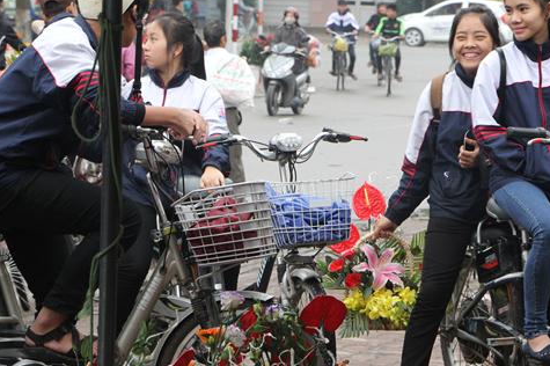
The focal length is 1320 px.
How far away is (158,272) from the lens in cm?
503

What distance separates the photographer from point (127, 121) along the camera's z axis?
15.1 feet

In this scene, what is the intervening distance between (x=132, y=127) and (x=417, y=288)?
6.47 feet

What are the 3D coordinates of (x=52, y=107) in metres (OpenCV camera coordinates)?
(-0.80, -0.27, 4.77)

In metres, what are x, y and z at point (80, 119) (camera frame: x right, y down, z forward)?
(-0.67, -0.22, 4.54)

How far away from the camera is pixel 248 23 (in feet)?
160

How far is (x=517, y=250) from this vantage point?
521cm

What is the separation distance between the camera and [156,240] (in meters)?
4.98

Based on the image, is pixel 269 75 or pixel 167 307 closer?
pixel 167 307

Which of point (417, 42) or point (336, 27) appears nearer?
point (336, 27)

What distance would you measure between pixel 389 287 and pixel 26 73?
2.02m

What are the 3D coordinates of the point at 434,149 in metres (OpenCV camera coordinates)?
(0.65, -0.13, 5.35)

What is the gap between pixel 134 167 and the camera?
5.50 metres

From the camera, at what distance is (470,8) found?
532cm

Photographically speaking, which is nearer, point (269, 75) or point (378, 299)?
point (378, 299)

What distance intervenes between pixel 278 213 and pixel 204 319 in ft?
1.59

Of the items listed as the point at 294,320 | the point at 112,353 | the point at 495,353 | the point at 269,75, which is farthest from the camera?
the point at 269,75

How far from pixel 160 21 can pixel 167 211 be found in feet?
4.03

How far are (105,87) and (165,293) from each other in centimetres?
204

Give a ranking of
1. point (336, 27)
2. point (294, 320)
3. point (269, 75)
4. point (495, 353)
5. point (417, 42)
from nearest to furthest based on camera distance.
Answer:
1. point (294, 320)
2. point (495, 353)
3. point (269, 75)
4. point (336, 27)
5. point (417, 42)

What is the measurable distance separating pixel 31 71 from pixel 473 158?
1721 millimetres

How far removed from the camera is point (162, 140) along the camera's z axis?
16.1ft

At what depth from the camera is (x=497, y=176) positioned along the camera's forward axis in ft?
16.6
